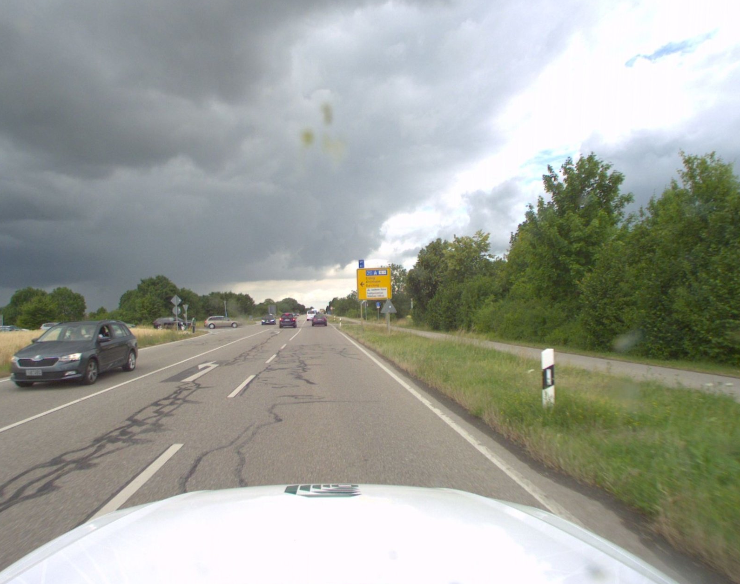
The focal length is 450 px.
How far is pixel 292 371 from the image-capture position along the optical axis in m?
11.7

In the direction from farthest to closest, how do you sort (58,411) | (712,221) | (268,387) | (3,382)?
(712,221) → (3,382) → (268,387) → (58,411)

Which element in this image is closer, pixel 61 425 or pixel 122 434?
pixel 122 434

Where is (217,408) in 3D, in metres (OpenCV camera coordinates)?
(-2.49, 1.87, 6.94)

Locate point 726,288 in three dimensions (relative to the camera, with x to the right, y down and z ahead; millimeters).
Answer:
(8318, -54, 11896)

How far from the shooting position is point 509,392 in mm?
6761

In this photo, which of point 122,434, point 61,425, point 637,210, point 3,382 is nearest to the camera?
point 122,434

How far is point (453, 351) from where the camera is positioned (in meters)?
14.2

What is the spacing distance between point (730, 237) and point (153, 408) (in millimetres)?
14194

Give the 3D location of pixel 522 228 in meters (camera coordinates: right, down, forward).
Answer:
(7.27, -3.00, 23.55)

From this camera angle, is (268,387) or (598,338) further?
(598,338)

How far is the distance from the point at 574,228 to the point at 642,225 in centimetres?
263

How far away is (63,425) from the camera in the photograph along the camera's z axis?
576cm

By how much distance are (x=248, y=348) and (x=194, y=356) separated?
12.8 feet

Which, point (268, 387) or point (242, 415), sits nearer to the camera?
point (242, 415)

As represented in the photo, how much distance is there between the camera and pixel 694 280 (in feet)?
43.3

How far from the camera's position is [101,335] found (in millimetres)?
10996

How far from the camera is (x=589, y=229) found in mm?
19335

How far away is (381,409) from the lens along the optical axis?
22.9 feet

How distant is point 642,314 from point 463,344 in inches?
200

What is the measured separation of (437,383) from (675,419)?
13.5 feet

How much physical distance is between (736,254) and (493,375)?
24.8 ft

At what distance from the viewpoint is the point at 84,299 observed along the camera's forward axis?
73.9 m
